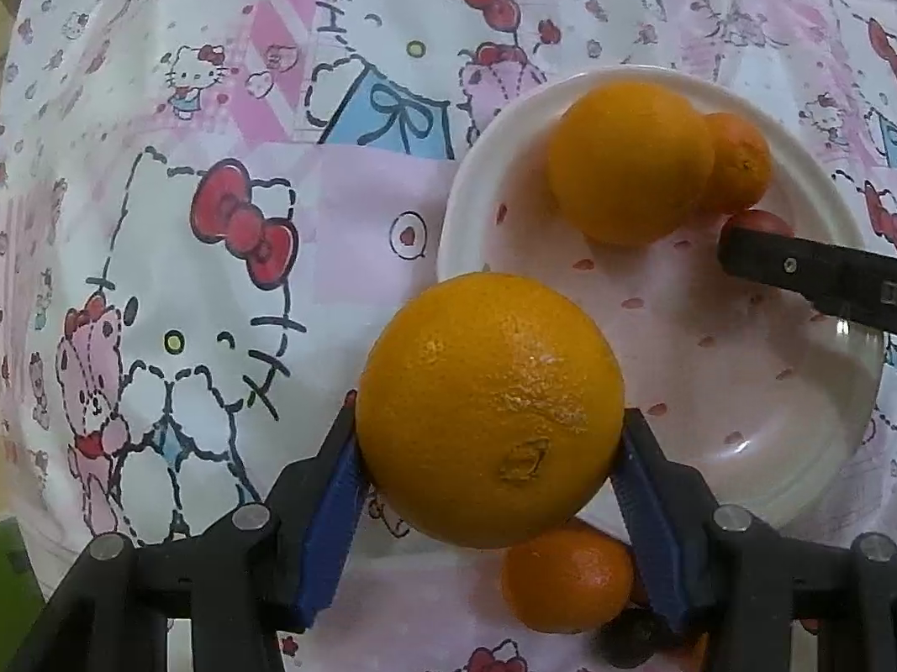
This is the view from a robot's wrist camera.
Would cropping away the left half of this picture keep the part of the pink plate seen at <755, 390> in view? Answer: yes
If someone accidentally deleted half the image and the part of the pink plate seen at <755, 390> survived, which half went, left or right? Answer: left
